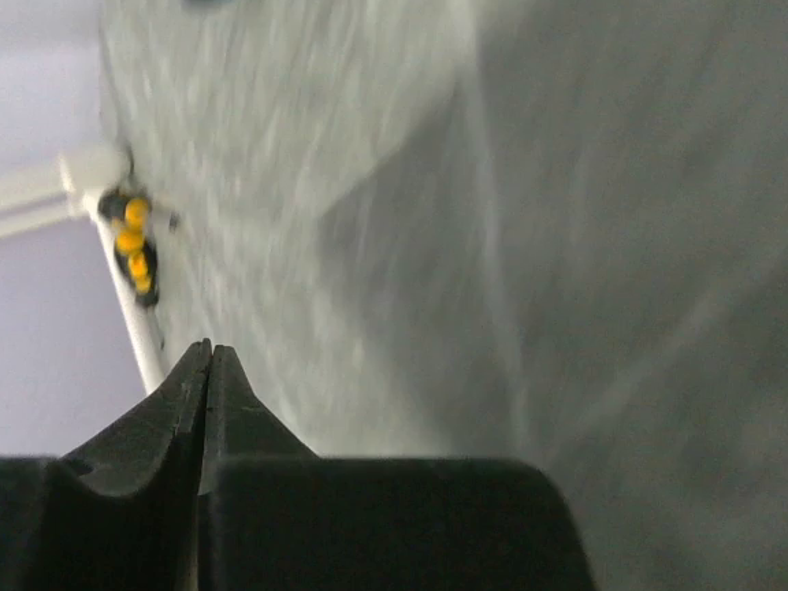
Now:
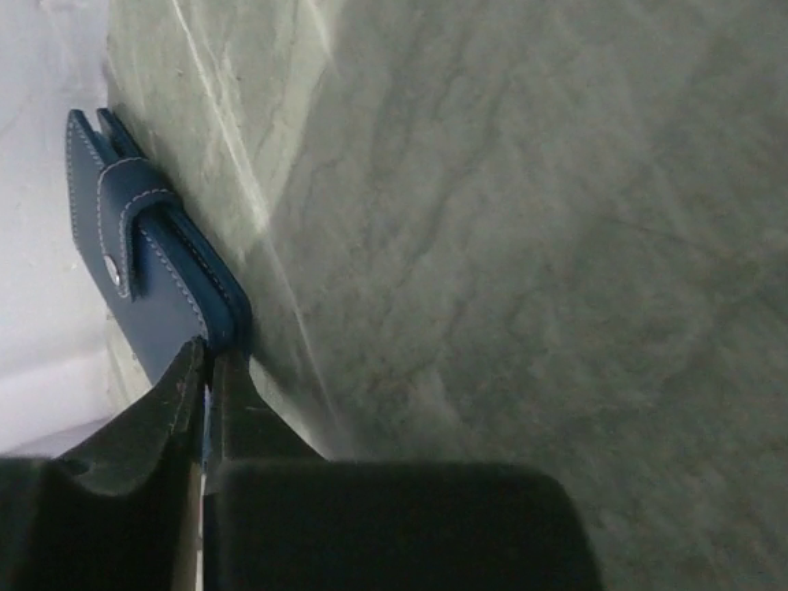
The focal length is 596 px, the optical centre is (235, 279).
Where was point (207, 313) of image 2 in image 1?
moved
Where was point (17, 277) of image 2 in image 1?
out of view
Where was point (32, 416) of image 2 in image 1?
[18, 133]
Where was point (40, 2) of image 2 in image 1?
out of view
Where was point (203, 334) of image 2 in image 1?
moved
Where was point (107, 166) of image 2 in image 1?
out of view
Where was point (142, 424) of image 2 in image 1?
on the gripper
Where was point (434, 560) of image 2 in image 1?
on the gripper
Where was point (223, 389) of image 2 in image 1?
on the gripper
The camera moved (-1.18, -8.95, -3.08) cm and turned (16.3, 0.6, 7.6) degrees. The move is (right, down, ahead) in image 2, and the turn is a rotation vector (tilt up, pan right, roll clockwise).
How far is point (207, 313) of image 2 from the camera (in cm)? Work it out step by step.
Match in image 1: it moved, so can't triangulate
Estimated depth ≈ 13.7 cm
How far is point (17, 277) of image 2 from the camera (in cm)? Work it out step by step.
Match in image 1: out of view, so can't triangulate
Estimated depth ≈ 31.4 cm
